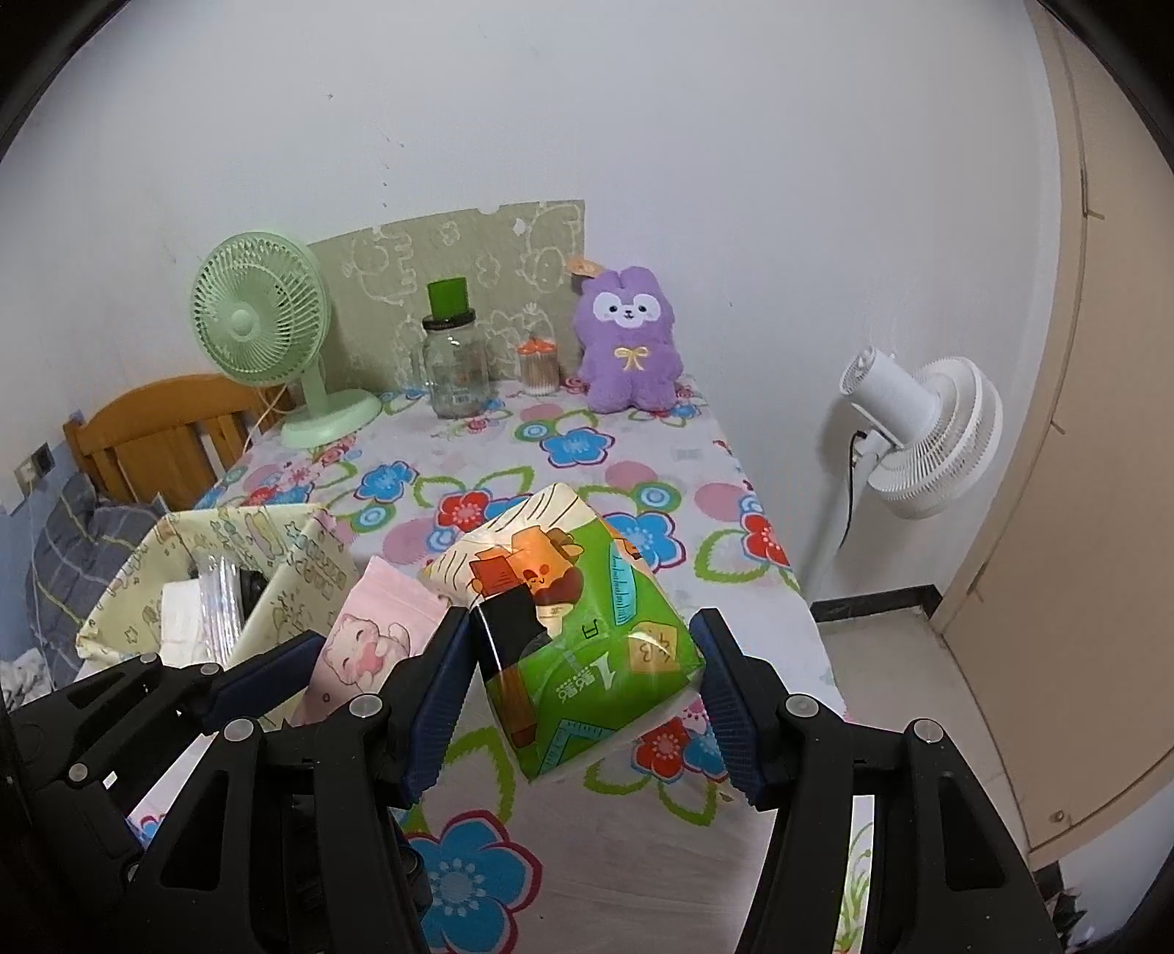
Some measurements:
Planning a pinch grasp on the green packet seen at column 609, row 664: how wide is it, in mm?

51 millimeters, roughly.

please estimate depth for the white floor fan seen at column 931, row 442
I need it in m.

I'd estimate 0.513 meters.

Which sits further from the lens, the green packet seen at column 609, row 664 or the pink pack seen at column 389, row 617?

The pink pack is further away.

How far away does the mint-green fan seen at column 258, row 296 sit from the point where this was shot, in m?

0.387 meters.

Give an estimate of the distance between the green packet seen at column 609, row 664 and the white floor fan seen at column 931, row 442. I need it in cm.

That's roughly 66.2 centimeters.

